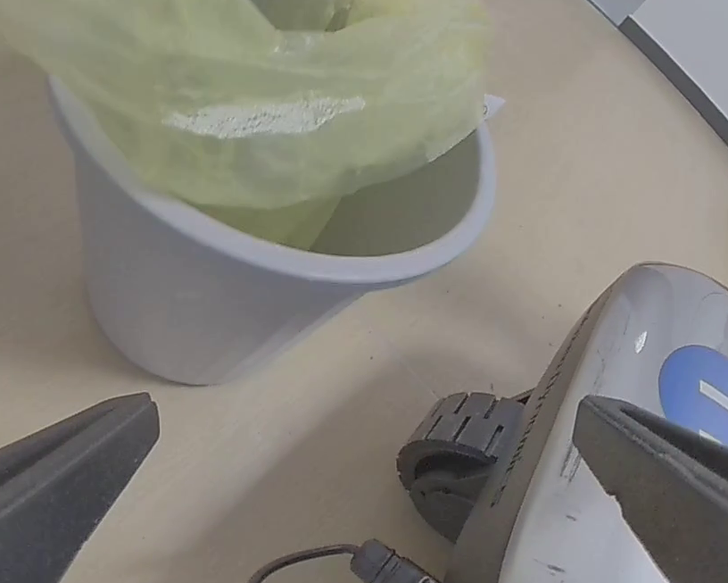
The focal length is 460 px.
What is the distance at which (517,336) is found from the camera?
21.48 inches

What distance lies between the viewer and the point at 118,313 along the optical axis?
0.853 ft

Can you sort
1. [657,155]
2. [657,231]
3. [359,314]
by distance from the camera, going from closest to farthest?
[359,314], [657,231], [657,155]

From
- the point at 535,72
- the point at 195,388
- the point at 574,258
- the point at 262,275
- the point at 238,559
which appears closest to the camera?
the point at 262,275

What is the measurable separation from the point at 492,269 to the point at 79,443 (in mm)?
548

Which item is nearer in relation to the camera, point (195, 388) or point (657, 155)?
point (195, 388)

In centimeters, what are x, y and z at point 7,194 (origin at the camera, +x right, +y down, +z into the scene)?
(-29.9, -6.6, 32.4)

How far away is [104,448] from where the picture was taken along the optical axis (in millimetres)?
79

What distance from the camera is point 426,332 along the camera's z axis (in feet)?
1.58

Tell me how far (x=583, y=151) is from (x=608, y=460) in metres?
0.97

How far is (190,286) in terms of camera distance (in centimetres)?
18.0

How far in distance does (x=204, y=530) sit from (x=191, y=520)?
0.037ft

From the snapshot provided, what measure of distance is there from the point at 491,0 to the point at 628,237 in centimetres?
81.4

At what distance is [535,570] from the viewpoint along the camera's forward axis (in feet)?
0.54

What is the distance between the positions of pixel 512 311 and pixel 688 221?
829 mm

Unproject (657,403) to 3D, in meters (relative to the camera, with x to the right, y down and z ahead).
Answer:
(0.140, 0.060, 0.205)

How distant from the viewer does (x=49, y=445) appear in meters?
0.07

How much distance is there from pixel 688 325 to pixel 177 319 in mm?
291

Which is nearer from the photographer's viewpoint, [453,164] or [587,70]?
[453,164]

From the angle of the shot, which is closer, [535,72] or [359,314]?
[359,314]

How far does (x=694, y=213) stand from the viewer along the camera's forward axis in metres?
1.10

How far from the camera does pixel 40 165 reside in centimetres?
34.8

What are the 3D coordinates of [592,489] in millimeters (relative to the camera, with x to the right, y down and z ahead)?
(91, 84, 177)
